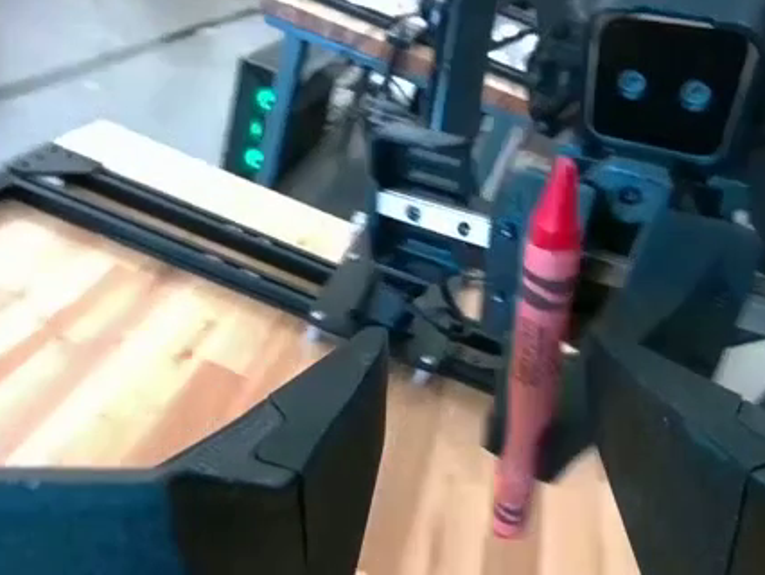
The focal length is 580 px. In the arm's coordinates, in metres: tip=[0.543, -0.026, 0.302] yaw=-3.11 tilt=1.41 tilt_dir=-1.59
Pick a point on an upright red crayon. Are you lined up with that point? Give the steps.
Upright red crayon: pixel (530, 351)
Going straight down, the gripper lands at: (493, 357)
Error right in the image ~ 0.004 m
Error up in the image ~ -0.002 m
Image right, in the arm's axes = (cos(yaw), sin(yaw)) = (cos(-3.11), sin(-3.11)) = (-1.000, -0.032)
Image up, in the arm's axes = (-sin(yaw), cos(yaw)) = (0.032, -1.000)
Move = error right * image right + error up * image up = 0.004 * (-1.000, -0.032) + (-0.002) * (0.032, -1.000) = (-0.004, 0.002) m
Goal = tip + move = (0.543, -0.026) + (-0.004, 0.002) = (0.539, -0.024) m
Distance to move = sqrt((-0.004)**2 + 0.002**2) = 0.004 m
Lined up (within 0.02 m)? 0.004 < 0.02, so yes
